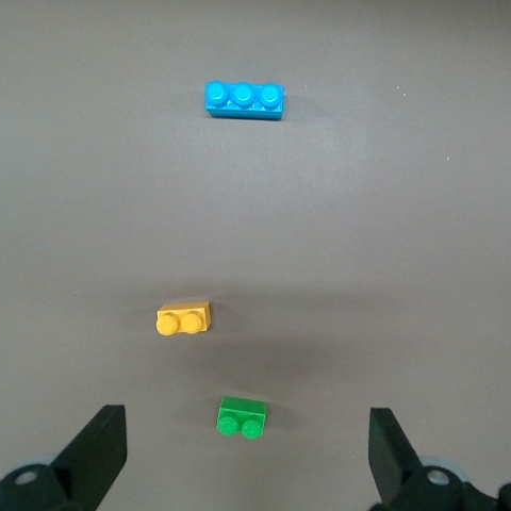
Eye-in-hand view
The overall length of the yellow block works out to 7cm.
